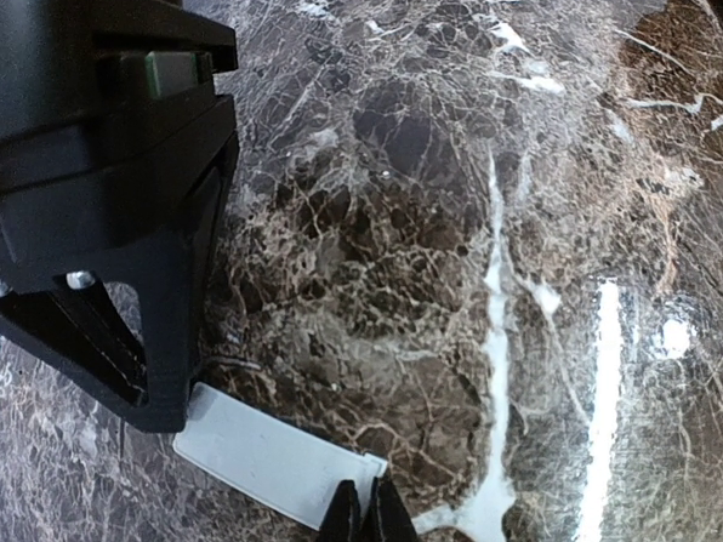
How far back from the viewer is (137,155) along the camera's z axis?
0.038m

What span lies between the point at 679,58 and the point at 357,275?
6.11 inches

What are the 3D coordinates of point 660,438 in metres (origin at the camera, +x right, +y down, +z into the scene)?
(0.078, 0.043, 0.083)

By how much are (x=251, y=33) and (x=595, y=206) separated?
0.166 metres

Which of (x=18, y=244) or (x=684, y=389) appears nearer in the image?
(x=18, y=244)

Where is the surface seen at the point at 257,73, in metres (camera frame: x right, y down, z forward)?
(-0.043, -0.083, 0.158)

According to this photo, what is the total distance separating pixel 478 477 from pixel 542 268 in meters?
0.057

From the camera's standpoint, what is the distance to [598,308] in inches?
3.90

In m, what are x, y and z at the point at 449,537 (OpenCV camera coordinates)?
(0.022, 0.067, 0.088)

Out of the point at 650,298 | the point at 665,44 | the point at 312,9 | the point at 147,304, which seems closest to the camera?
the point at 147,304

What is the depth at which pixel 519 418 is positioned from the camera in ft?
0.311

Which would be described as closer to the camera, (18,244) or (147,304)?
(18,244)

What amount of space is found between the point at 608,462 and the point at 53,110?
0.406ft

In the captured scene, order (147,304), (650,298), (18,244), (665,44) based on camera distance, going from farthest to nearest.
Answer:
(665,44)
(650,298)
(147,304)
(18,244)

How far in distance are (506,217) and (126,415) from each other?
0.397 ft

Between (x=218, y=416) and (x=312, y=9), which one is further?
(x=312, y=9)

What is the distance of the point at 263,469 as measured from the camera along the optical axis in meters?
0.103

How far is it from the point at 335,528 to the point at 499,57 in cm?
15.3

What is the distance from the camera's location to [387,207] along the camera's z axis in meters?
0.123

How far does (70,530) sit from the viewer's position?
4.27 inches

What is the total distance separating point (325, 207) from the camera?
0.128 meters

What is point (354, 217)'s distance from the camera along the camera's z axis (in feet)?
0.407

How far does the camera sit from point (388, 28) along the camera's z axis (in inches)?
5.95
